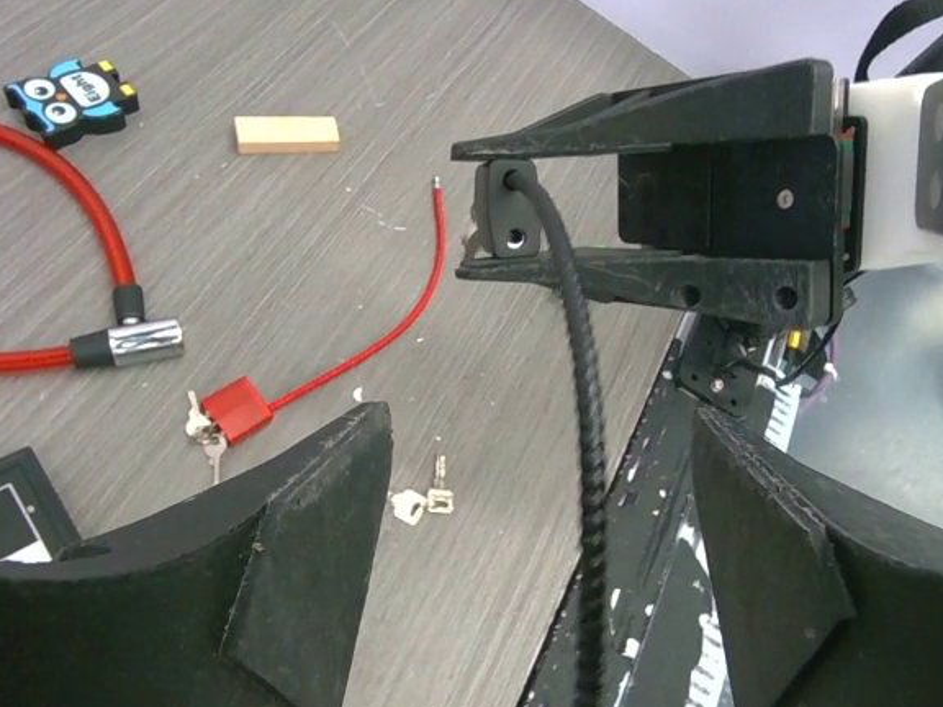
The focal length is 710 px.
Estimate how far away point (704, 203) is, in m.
0.258
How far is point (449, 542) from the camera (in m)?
0.469
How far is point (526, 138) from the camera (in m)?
0.235
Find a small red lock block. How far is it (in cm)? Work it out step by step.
Position in the image: (239, 413)
Endpoints: (221, 388), (254, 433)
Apparent span = √((254 - 221)² + (433 - 388)²) = 56 px
Real span ≈ 3.5 cm
Depth = focal length × real span / apparent span = 710 × 3.5 / 56 = 44.4 cm
